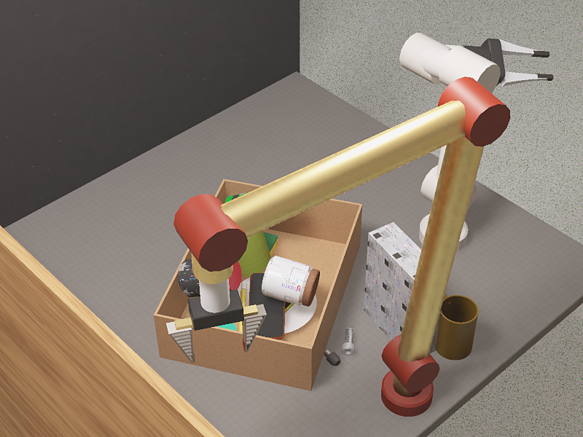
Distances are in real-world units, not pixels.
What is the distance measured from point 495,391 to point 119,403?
1.620 metres

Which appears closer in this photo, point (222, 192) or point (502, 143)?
point (222, 192)

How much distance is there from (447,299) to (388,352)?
0.622 ft

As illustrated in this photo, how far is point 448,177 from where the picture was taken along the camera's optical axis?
5.011 ft

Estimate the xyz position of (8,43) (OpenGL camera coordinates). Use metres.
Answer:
(-0.550, 0.341, -1.986)

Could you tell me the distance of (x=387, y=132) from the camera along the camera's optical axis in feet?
4.663

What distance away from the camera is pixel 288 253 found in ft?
7.063

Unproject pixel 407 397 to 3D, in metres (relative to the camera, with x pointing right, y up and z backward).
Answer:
(0.209, -0.321, -1.835)

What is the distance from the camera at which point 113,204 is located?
2.276 m

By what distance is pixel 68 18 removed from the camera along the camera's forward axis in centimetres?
205.6

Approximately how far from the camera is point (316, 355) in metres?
1.875

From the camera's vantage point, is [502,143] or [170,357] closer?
[170,357]

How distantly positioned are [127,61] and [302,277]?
0.657m

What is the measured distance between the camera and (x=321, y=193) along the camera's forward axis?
137.7 centimetres

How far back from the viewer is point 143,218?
88.26 inches

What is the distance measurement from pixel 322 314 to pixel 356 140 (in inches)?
26.83

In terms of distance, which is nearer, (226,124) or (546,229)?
(546,229)
